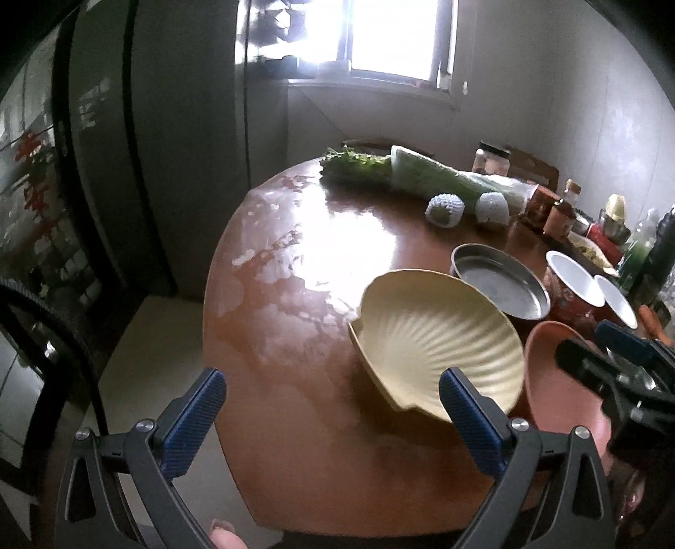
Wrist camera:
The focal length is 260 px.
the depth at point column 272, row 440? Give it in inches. 5.6 inches.
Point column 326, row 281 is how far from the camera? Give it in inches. 10.1 inches.
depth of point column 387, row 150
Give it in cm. 119.3 centimetres.
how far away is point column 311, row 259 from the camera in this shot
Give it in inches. 11.0 inches.
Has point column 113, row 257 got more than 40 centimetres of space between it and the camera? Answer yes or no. Yes.
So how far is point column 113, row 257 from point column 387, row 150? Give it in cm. 161.0 centimetres.
